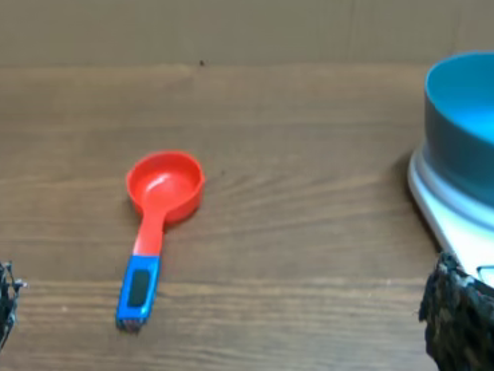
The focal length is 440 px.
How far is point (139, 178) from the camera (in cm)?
37.9
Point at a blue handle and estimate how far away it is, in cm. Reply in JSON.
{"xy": [145, 264], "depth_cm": 31.1}
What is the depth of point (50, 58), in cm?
62.3
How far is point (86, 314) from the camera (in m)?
0.297
